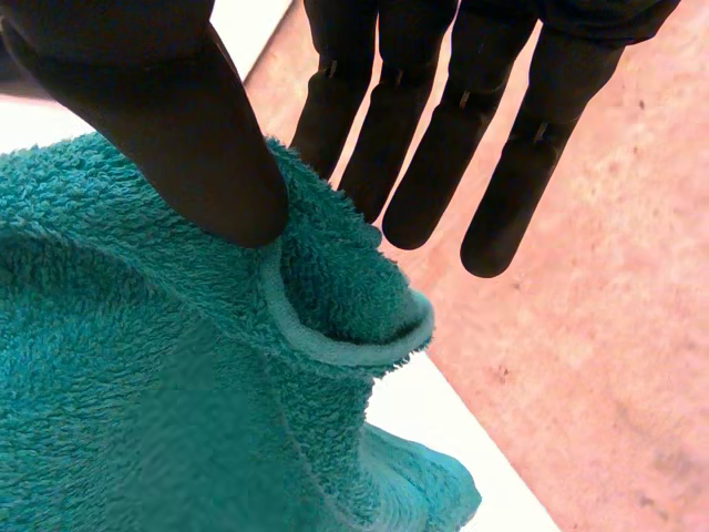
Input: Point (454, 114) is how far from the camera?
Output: 129 millimetres
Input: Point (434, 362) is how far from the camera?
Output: 649 millimetres
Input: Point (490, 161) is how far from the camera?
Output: 620 millimetres
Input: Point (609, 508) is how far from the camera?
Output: 508 millimetres
